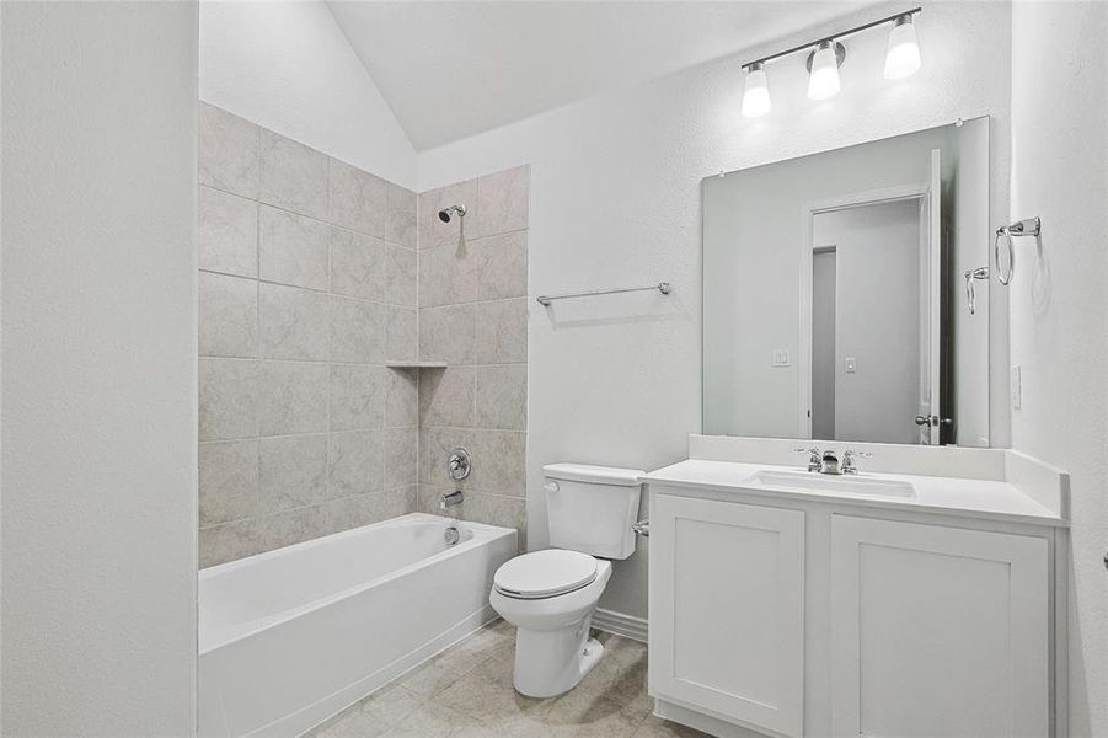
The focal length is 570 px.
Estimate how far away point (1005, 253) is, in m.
1.50
